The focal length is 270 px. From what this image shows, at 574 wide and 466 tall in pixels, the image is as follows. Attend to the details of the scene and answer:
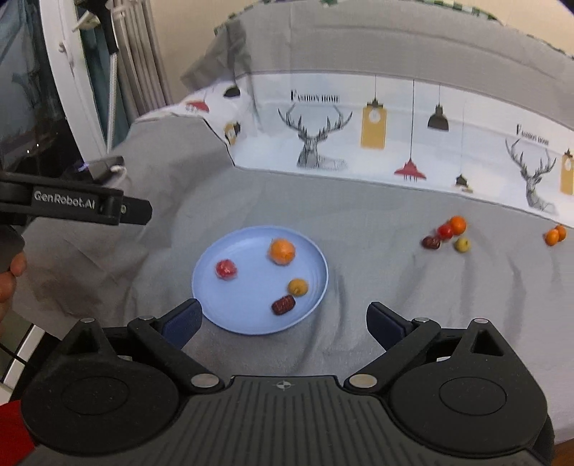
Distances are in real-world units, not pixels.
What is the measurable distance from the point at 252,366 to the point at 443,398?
0.947 ft

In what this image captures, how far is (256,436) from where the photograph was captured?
0.134 feet

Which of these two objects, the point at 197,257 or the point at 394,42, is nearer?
the point at 197,257

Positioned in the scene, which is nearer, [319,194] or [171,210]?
[171,210]

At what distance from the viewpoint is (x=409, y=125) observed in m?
0.563

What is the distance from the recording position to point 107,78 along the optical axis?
639 mm

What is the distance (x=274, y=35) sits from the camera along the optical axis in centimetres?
54.7

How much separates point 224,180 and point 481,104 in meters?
0.665

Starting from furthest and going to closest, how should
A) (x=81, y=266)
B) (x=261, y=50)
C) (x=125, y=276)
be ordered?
(x=261, y=50) → (x=125, y=276) → (x=81, y=266)

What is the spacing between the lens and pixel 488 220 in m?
0.441

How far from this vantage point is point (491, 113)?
46.6 cm

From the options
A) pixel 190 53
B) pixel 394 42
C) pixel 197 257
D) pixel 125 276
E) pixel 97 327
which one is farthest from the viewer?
pixel 190 53

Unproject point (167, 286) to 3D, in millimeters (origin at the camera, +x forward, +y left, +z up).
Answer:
(397, 193, -71)

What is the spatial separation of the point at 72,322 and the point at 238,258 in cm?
28.3

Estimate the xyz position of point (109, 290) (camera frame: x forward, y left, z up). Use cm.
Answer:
(33.0, 26.5, -7.3)

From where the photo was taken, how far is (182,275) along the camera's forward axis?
0.412 m

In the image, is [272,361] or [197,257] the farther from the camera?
[197,257]

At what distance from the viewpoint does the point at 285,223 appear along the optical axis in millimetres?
488

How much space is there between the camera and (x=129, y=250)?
14.85 inches

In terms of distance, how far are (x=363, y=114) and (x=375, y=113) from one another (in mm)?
30

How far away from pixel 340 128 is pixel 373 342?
52.3cm

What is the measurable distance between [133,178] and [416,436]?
0.461 m

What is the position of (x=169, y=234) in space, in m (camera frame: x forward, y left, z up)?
(0.458, 0.216, 0.014)
